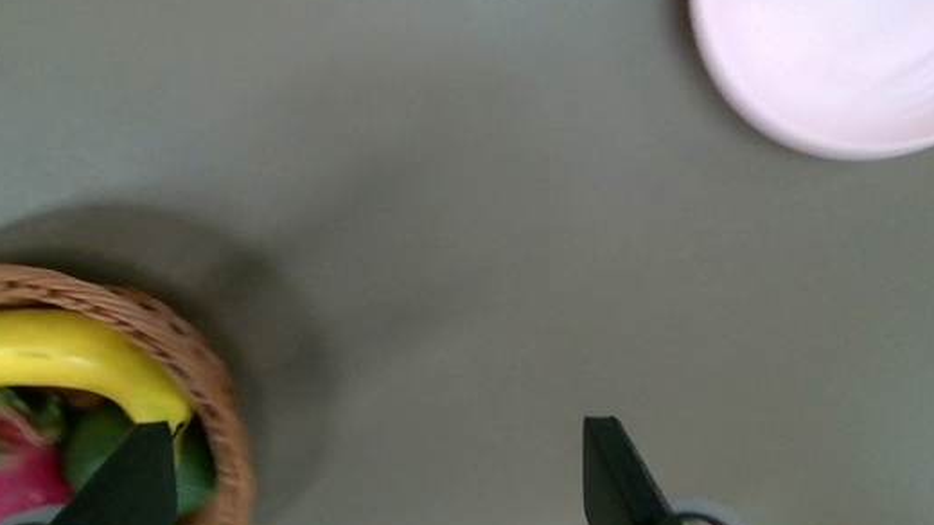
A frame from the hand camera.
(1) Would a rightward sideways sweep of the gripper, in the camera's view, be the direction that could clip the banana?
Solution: no
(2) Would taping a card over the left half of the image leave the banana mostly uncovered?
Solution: no
